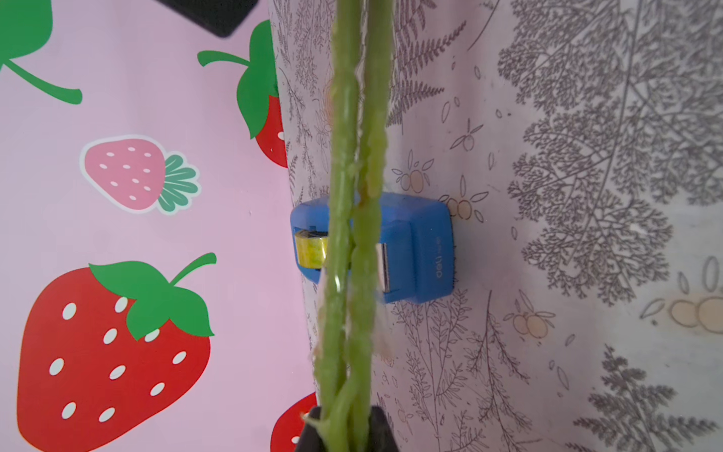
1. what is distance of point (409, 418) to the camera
The depth is 0.251m.
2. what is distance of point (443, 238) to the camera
The depth is 0.177m.
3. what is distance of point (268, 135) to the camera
The depth is 0.376m.
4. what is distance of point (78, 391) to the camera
The depth is 0.291m.
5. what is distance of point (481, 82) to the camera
The depth is 0.149m.
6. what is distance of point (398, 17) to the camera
The depth is 0.181m.
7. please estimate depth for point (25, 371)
Estimated at 0.270m.
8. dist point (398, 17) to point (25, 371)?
That's roughly 0.381m.
